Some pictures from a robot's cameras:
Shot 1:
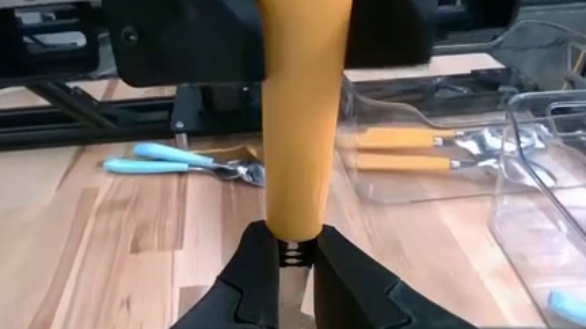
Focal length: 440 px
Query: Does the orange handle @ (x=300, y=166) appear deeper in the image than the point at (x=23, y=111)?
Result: No.
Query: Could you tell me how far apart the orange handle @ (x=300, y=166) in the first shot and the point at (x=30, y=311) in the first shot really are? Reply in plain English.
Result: ~30.5 cm
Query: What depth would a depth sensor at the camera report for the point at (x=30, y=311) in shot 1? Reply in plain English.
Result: Close to 30.0 cm.
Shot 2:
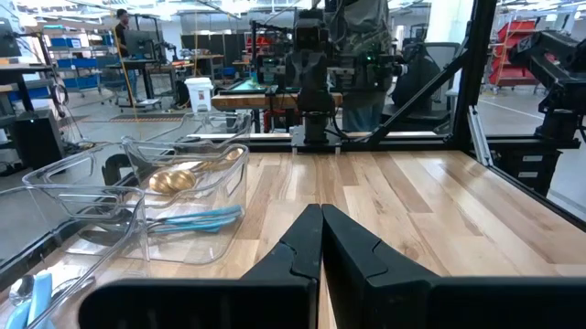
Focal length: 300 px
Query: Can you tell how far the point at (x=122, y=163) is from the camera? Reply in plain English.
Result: 59.2 cm.
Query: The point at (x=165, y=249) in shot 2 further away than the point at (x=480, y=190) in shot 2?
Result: No.
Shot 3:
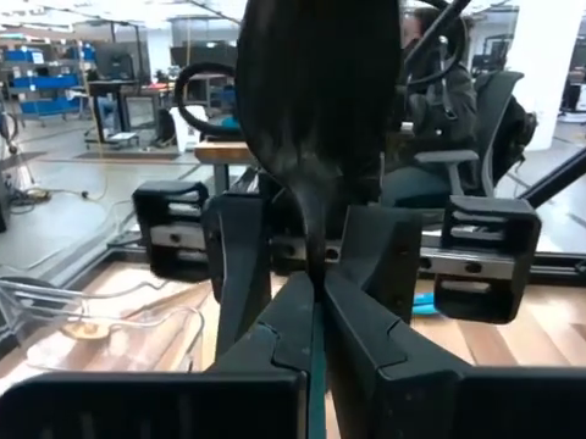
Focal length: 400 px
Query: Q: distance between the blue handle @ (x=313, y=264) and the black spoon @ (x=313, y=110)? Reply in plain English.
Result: 4.2 cm
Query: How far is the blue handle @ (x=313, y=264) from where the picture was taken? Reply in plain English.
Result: 11.1 cm, roughly.
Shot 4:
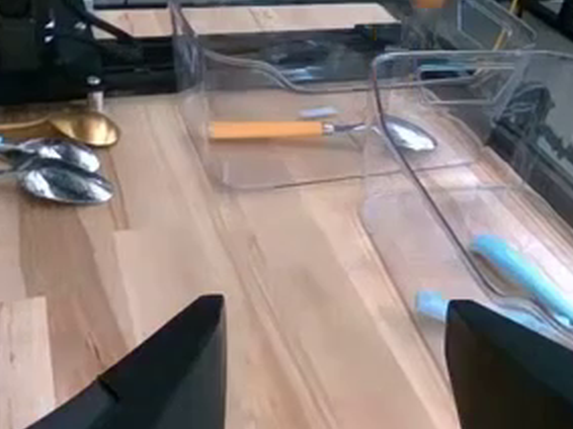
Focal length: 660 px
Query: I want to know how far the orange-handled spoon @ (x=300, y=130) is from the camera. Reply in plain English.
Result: Estimated at 52.0 cm.
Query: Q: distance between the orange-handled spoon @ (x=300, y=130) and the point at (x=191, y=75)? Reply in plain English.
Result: Close to 10.0 cm.
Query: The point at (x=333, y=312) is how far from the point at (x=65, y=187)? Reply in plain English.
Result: Looks like 19.9 cm.
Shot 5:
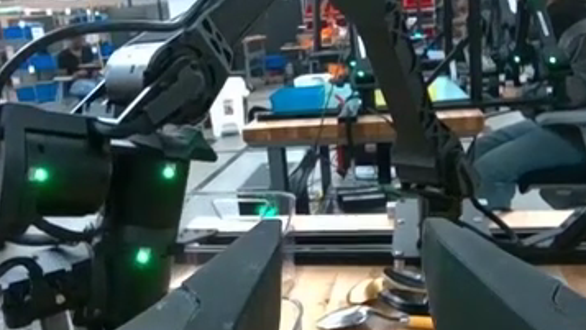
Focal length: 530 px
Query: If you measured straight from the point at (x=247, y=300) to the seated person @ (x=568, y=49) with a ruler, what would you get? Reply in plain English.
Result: roughly 180.8 cm
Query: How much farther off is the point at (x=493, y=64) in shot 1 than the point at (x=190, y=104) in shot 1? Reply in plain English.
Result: The point at (x=493, y=64) in shot 1 is 11.8 cm farther back.
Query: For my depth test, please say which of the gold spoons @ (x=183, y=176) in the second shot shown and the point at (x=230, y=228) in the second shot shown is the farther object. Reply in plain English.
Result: Probably the gold spoons @ (x=183, y=176) in the second shot shown.
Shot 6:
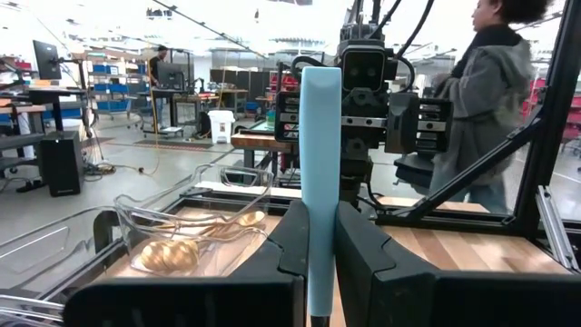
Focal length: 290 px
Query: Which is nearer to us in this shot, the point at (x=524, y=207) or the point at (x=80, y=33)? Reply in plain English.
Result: The point at (x=524, y=207) is closer to the camera.
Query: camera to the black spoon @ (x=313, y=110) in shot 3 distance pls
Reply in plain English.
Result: 10.2 cm.
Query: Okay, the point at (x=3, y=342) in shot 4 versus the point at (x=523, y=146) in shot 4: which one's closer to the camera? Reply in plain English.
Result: I'd say the point at (x=3, y=342) in shot 4.
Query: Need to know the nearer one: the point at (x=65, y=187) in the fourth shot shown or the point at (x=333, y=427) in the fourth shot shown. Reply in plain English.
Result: It's the point at (x=333, y=427) in the fourth shot shown.
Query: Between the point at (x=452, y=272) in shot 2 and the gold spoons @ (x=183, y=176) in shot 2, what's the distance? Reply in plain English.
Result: Roughly 48.2 cm in a straight line.
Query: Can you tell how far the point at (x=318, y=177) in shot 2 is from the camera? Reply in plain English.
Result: Looks like 61.8 cm.
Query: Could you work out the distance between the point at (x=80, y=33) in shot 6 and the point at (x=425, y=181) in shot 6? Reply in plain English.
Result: That's roughly 549.6 cm.
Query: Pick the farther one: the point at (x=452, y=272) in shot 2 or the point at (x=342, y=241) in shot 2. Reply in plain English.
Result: The point at (x=452, y=272) in shot 2, I'd say.
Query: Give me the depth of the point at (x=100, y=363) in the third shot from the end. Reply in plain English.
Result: Estimated at 34.0 cm.
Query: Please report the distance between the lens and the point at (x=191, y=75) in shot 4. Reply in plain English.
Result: About 52.9 cm.
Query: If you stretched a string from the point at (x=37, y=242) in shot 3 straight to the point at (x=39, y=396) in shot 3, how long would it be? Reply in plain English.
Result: Approximately 318.1 cm.
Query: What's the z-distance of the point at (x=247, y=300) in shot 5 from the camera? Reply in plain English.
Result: 7.1 cm, roughly.
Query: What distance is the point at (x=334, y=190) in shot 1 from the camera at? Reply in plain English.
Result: Maybe 41.7 cm.
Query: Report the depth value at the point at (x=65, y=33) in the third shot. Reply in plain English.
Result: Maybe 444.0 cm.
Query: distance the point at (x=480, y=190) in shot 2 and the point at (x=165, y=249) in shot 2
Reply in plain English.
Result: It comes to 54.4 cm.
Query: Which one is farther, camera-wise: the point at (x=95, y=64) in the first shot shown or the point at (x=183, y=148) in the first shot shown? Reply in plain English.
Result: The point at (x=183, y=148) in the first shot shown lies farther out.
